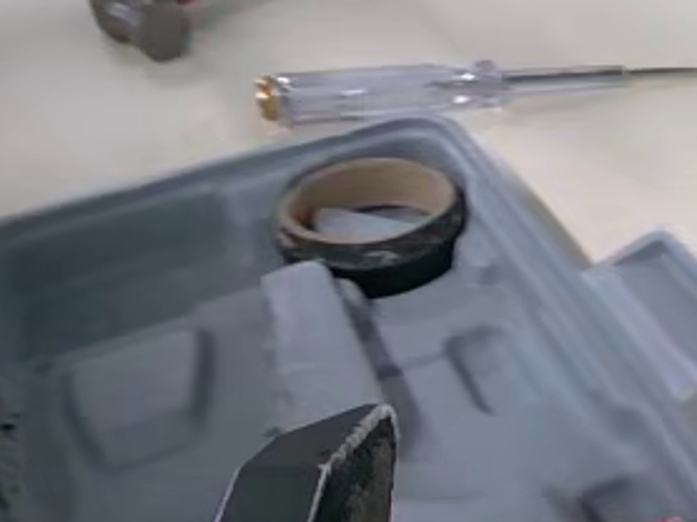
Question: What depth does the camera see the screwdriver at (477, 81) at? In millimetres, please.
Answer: 287

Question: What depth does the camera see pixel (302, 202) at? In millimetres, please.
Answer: 220

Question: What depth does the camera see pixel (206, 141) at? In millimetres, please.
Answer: 301

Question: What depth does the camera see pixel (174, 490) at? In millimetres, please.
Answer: 178

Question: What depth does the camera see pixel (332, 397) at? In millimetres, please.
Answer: 171

